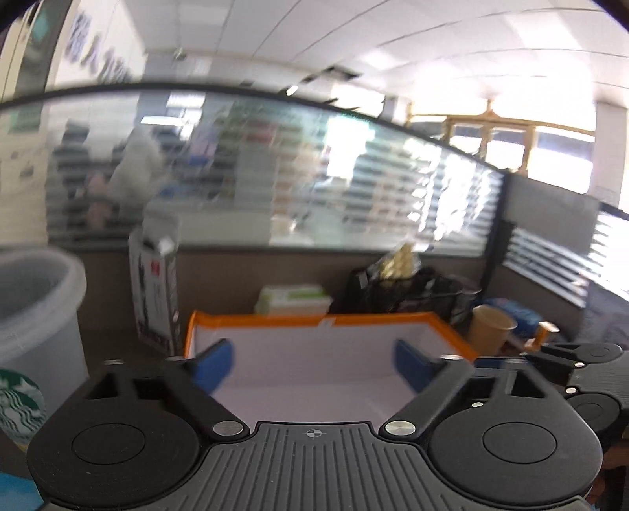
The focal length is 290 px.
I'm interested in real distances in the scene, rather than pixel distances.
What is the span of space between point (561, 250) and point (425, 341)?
0.410 metres

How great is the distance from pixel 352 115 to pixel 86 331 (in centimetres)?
50.7

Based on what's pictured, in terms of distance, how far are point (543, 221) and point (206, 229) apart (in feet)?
2.148

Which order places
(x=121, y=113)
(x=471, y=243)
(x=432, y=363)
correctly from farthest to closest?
(x=471, y=243)
(x=121, y=113)
(x=432, y=363)

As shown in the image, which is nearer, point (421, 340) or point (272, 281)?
point (421, 340)

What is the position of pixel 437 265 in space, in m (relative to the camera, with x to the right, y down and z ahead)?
(0.246, -0.011, 0.558)

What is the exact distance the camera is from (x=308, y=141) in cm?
37.4

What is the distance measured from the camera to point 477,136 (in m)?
3.723

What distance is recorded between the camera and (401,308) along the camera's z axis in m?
0.408

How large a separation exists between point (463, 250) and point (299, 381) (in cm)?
45.9

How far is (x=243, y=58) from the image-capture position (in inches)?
147.44

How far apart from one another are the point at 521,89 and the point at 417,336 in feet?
13.470

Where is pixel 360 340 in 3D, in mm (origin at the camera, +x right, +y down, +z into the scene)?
(53, 82, 338)

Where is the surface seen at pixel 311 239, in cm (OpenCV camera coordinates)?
(-0.6, -4.8, 43.9)

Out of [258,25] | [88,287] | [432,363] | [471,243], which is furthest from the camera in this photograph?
[258,25]

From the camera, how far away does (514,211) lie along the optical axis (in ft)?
1.845

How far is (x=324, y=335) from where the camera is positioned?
1.047 ft

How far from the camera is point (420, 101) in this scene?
182.05 inches

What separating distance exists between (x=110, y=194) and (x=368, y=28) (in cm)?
334.7

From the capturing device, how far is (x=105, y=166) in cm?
28.2

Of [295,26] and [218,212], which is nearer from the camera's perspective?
[218,212]

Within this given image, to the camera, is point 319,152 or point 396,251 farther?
point 396,251

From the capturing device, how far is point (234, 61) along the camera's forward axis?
3.707 meters
